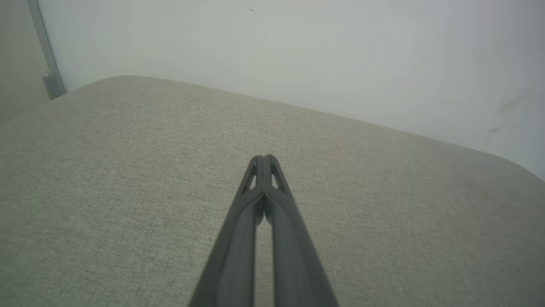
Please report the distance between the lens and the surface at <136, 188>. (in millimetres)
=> The camera is 215 mm from the surface at <136, 188>.
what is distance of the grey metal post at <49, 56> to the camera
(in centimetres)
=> It's roughly 63 cm from the lens.
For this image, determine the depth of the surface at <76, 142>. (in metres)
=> The surface at <76, 142> sits about 0.25 m away.
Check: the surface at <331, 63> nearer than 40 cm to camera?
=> no
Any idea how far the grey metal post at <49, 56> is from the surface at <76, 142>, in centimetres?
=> I'd say 67 cm.
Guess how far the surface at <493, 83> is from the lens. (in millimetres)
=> The depth is 584 mm.
